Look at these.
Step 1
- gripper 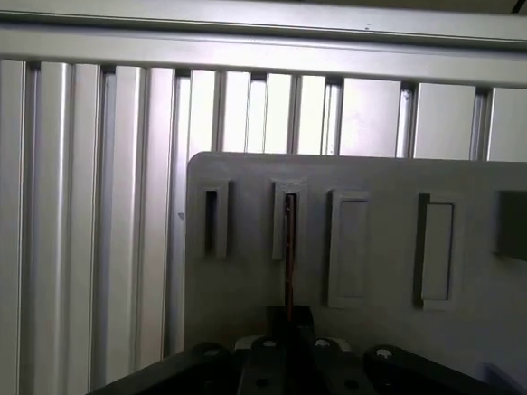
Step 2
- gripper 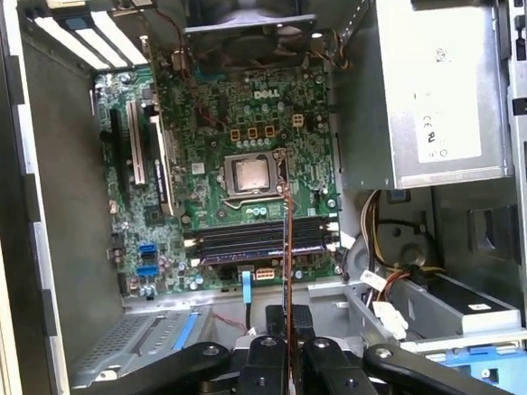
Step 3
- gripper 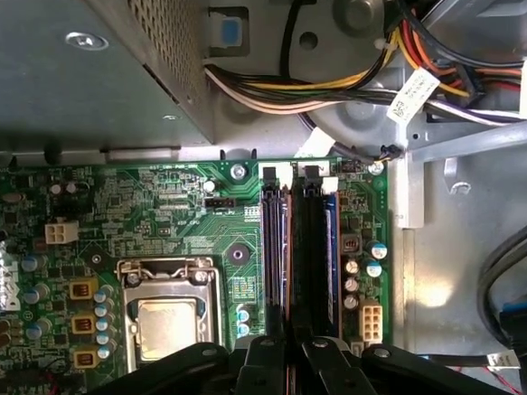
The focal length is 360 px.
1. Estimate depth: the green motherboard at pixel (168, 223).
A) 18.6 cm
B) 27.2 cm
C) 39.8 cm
A
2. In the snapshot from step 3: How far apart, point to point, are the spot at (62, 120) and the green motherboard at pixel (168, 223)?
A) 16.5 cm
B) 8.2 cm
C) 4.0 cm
B
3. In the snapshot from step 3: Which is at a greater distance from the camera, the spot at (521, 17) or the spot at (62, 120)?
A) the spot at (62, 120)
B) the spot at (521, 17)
B
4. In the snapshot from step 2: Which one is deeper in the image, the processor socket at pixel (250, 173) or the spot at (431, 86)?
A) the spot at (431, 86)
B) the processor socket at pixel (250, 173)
B
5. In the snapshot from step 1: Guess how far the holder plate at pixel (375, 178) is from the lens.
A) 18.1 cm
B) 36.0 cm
A
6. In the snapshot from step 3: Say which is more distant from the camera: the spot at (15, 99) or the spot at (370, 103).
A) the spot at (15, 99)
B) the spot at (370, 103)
B
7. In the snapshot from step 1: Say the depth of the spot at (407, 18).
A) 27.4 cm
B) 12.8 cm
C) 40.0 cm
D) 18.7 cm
D
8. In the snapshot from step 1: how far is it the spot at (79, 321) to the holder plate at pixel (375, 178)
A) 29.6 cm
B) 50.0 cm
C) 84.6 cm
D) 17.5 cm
D
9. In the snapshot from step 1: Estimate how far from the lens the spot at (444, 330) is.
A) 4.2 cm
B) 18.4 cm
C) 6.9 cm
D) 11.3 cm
B
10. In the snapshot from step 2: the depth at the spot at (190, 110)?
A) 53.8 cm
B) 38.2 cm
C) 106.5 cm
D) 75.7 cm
B
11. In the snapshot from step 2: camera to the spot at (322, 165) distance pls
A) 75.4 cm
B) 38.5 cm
B
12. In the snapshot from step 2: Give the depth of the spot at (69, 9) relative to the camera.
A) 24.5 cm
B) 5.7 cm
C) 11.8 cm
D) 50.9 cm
A
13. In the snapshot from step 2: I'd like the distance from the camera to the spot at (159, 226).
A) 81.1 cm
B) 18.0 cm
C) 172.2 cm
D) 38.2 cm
D
